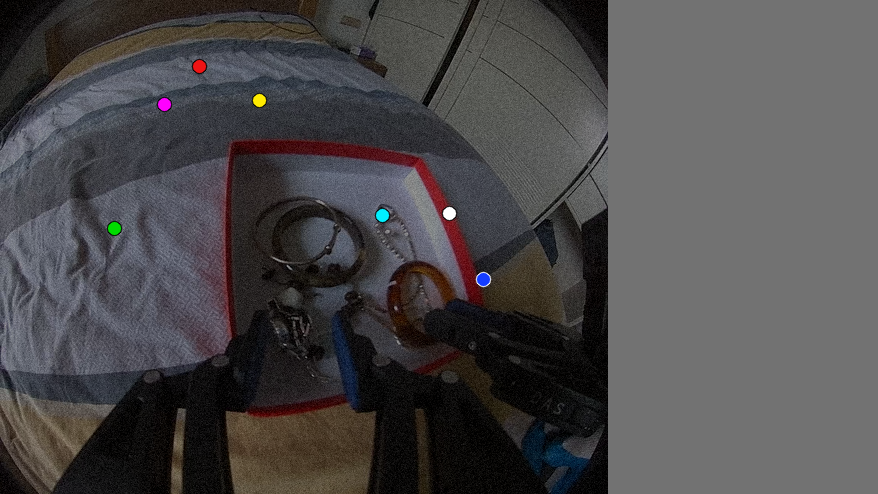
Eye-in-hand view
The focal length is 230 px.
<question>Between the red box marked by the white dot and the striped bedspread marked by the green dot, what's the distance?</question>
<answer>Approximately 31.8cm</answer>
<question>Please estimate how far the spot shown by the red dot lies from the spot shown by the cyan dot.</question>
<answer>Approximately 54.7cm</answer>
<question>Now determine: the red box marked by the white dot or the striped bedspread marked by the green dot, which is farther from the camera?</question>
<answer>The red box</answer>
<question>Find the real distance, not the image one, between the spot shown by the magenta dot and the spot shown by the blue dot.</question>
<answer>Approximately 51.0cm</answer>
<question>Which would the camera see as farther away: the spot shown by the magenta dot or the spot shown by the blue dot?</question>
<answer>The spot shown by the magenta dot</answer>
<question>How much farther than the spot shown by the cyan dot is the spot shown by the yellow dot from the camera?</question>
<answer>Approximately 8.0cm</answer>
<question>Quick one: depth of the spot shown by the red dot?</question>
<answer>Approximately 38.0cm</answer>
